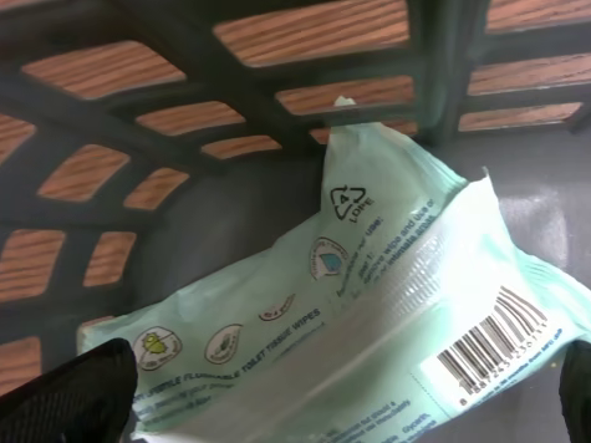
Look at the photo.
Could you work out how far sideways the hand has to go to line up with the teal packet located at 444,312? right by 23 millimetres
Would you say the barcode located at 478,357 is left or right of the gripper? right
